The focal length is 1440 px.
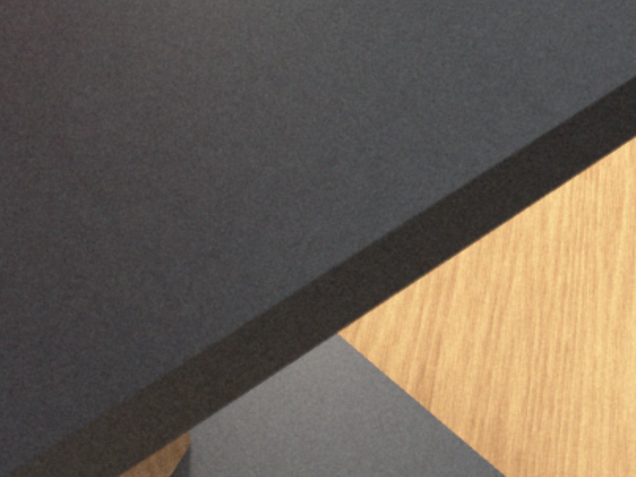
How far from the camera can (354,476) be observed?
1.695ft

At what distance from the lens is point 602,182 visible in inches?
25.08

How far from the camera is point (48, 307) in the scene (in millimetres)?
230

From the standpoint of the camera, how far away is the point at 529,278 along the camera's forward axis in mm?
599

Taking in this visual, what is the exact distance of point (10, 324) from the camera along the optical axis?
0.228 meters

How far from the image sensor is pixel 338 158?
249 millimetres
